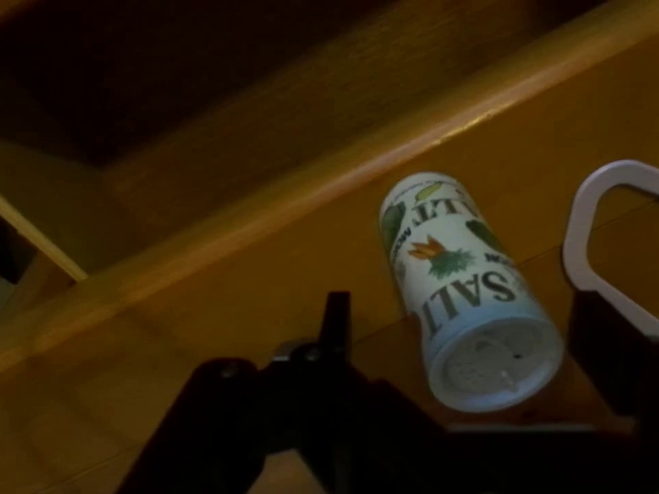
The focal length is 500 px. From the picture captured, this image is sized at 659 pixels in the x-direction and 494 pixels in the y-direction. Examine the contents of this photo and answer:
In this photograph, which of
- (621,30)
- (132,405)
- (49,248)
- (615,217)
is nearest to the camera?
(621,30)

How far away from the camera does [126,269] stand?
9.68 inches

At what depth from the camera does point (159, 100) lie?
0.441 metres

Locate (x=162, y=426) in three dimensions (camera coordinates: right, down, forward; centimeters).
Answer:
(-3.1, 3.4, 9.7)

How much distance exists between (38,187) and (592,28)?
1.239 ft

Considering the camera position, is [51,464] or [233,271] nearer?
[233,271]

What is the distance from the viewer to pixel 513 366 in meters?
0.140

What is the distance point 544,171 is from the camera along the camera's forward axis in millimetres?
212

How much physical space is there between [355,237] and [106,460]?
0.198 metres

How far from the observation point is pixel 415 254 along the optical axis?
0.549ft

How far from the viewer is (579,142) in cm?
20.6

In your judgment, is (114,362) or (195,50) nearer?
(114,362)

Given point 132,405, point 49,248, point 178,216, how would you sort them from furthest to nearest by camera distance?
point 178,216 > point 49,248 > point 132,405

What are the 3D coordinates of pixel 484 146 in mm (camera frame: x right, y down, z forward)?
(64, -41, 203)

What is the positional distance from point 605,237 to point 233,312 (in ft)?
0.600

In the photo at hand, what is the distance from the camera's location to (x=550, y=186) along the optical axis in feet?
0.712

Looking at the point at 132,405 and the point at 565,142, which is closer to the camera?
the point at 565,142

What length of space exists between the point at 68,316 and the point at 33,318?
0.085 feet

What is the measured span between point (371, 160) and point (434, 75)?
0.873 feet

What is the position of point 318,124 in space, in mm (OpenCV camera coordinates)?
(-9, -111, 458)

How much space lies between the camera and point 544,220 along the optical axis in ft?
0.744

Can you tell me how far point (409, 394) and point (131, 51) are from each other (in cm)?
34.3

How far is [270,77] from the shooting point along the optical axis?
1.423ft
